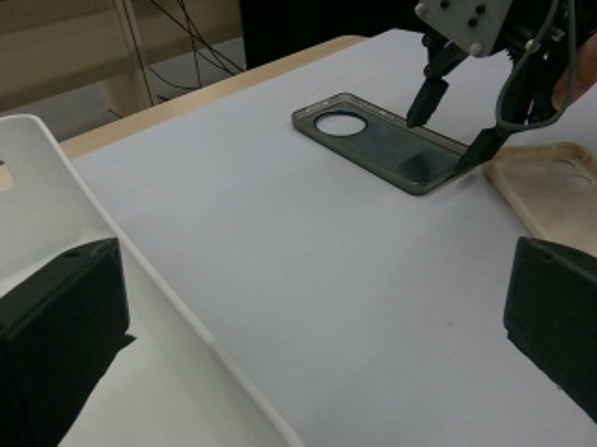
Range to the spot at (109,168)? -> about 37.3 centimeters
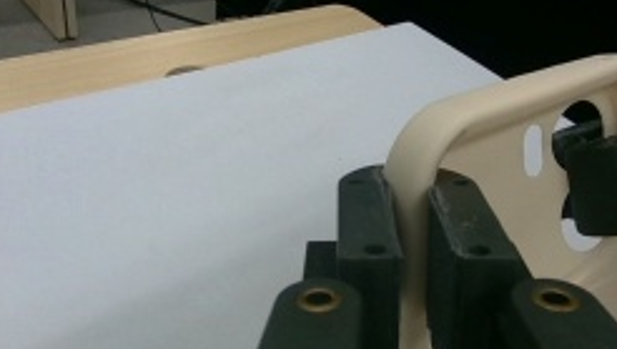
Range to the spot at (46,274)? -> about 27.2 centimeters
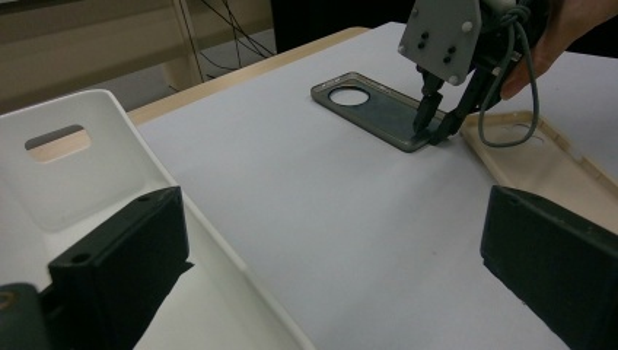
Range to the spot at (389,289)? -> about 20.5 centimeters
